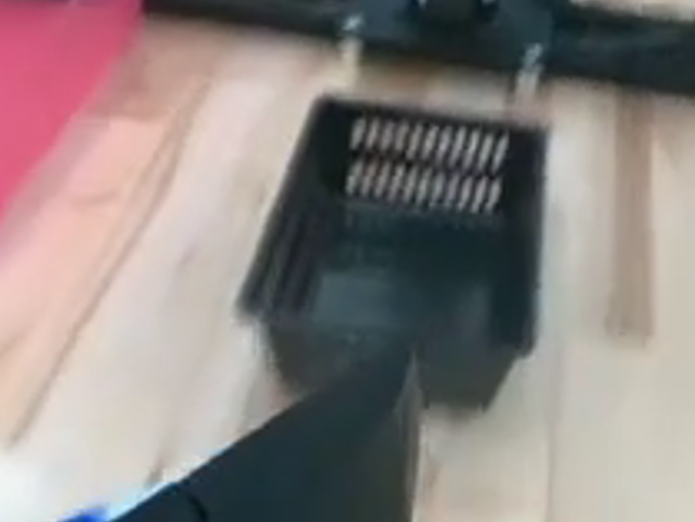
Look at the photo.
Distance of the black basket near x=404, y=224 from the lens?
Approx. 54.0 centimeters
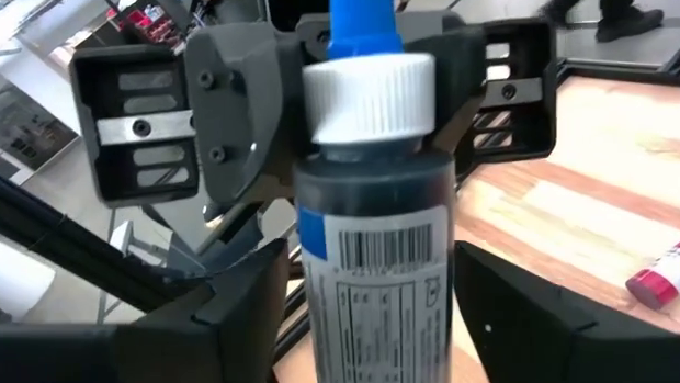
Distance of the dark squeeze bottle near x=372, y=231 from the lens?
Approx. 7.5 centimeters
